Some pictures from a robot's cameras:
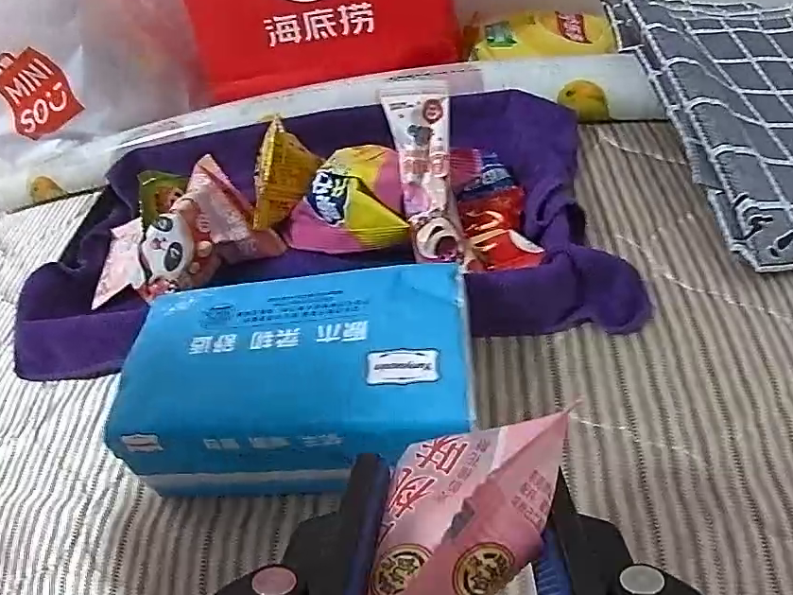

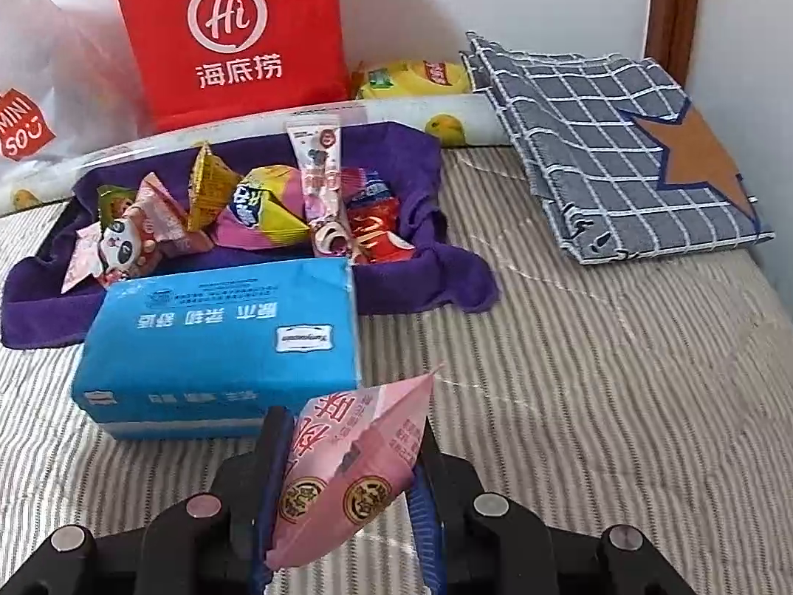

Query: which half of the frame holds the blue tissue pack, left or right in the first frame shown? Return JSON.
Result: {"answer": "left"}
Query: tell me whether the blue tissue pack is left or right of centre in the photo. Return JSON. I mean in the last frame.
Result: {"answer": "left"}
